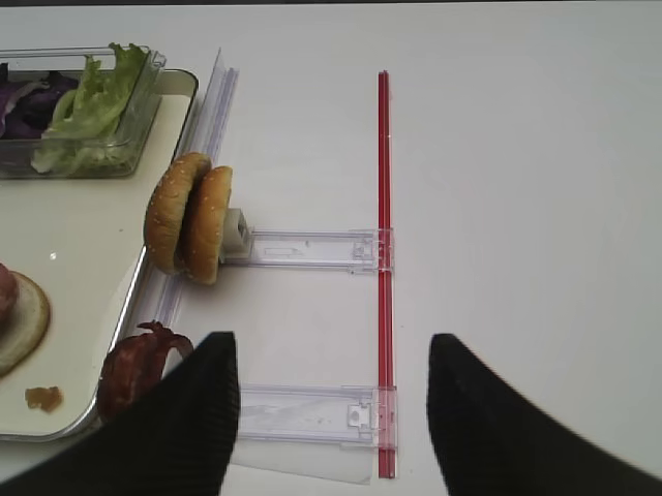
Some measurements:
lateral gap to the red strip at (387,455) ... right: 0.034 metres
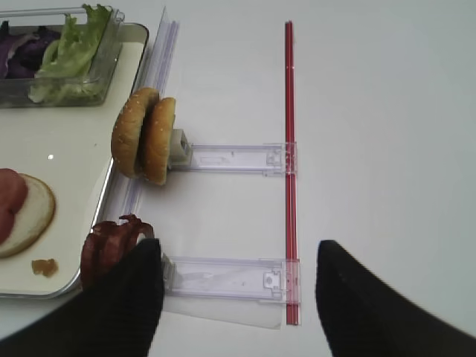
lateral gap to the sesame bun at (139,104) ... left: 0.089 metres
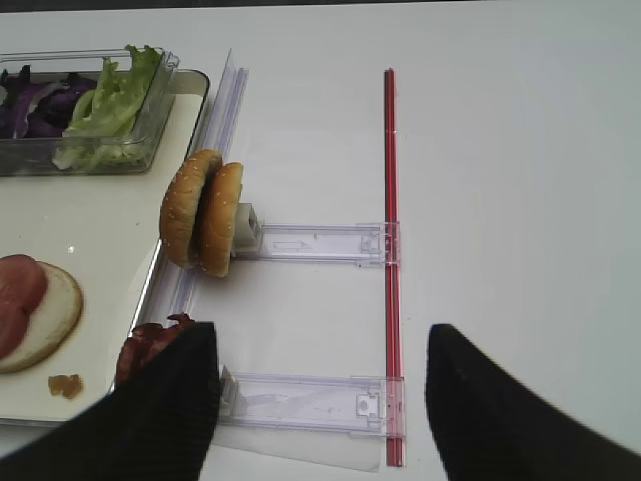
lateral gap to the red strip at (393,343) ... right: 0.052 metres
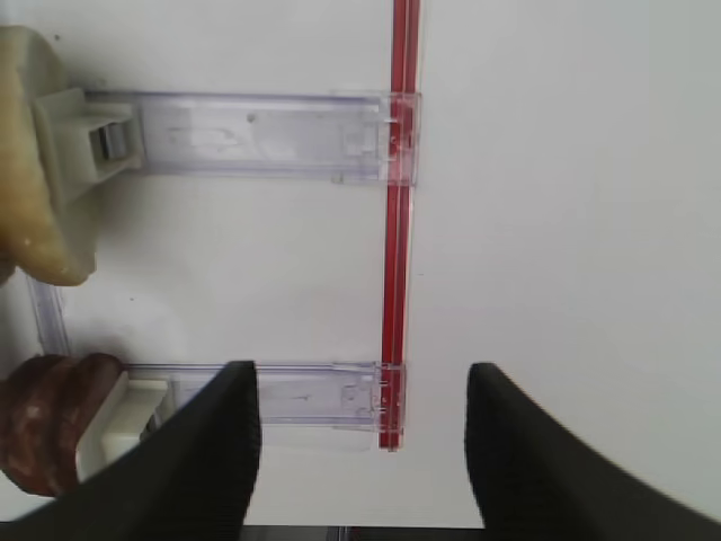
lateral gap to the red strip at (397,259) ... right: 0.017 metres
